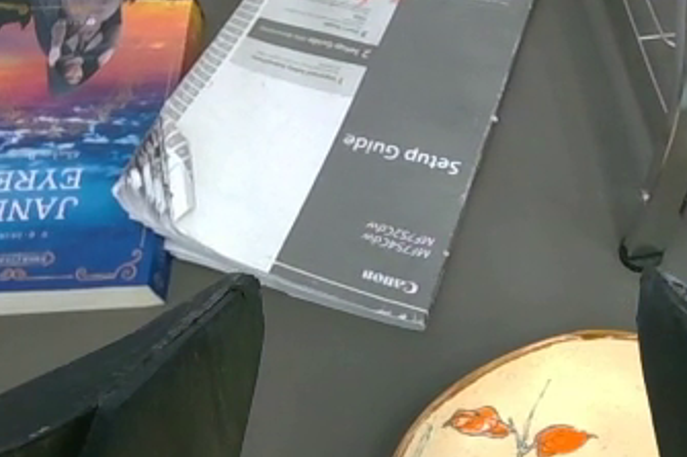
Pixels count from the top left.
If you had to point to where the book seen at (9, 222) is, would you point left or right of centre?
left
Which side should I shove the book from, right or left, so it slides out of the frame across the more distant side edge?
left
